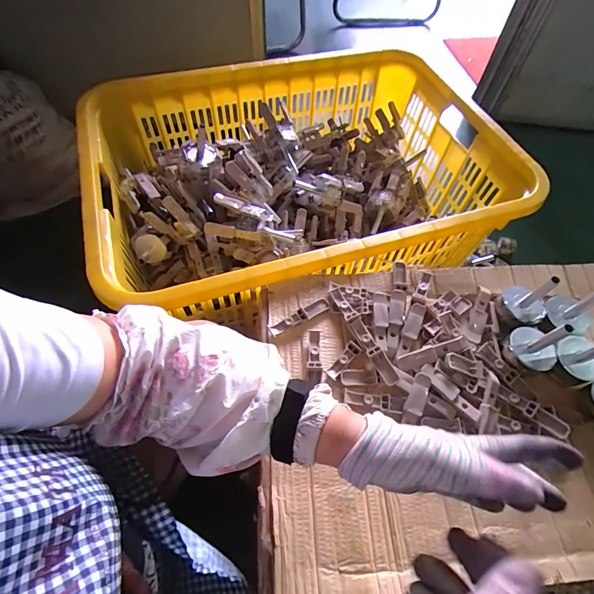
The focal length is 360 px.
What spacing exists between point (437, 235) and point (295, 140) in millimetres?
413

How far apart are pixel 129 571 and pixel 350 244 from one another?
1.554 feet

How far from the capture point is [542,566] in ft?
1.287

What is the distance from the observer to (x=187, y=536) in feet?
1.308

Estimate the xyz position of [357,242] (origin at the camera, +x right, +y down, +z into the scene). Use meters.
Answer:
(0.096, -0.087, 0.569)

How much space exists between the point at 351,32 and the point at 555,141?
4.125ft

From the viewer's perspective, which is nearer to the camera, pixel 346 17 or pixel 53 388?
pixel 53 388

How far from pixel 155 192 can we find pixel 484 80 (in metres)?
1.385

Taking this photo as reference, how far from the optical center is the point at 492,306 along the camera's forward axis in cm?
53.5

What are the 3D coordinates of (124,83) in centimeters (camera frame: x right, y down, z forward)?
(-39.3, -48.6, 81.6)

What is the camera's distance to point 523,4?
1.188 metres

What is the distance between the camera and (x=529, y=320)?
50.3 cm

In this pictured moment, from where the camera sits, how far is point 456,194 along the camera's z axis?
2.902ft

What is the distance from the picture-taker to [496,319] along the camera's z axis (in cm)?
52.3

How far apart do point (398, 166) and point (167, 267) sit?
59.8 centimetres

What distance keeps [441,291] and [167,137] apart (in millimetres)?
819

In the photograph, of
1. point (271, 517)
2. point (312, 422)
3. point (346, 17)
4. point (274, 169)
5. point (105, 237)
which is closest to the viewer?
point (312, 422)

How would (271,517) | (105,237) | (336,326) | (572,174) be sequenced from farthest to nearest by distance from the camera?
(572,174) > (105,237) > (336,326) > (271,517)

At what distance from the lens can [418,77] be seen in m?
0.943

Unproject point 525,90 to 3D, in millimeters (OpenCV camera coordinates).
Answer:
(850, -767, 1332)

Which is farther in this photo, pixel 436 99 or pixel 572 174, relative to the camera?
pixel 572 174

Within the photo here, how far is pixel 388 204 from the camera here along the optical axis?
0.827 m

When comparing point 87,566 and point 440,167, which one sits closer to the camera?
point 87,566
